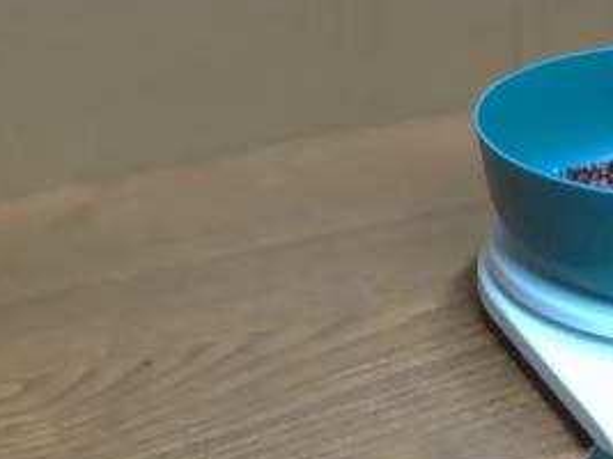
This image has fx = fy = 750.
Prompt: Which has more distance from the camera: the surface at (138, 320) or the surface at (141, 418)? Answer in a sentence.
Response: For the surface at (141, 418) versus the surface at (138, 320), the deeper object is the surface at (138, 320).

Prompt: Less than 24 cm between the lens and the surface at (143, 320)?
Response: No

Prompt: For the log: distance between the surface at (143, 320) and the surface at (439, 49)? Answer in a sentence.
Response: The vector from the surface at (143, 320) to the surface at (439, 49) has a length of 34.4 cm.

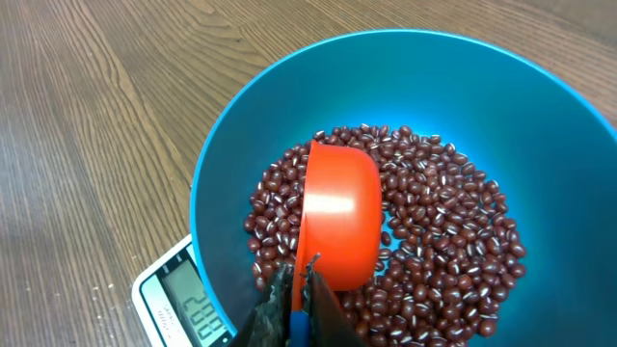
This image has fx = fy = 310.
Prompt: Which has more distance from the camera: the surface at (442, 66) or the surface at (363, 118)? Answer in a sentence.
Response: For the surface at (363, 118) versus the surface at (442, 66), the deeper object is the surface at (363, 118).

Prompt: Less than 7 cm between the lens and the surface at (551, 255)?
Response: No

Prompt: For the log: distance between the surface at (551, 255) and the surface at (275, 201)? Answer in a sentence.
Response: The vector from the surface at (551, 255) to the surface at (275, 201) has a length of 12.9 cm.

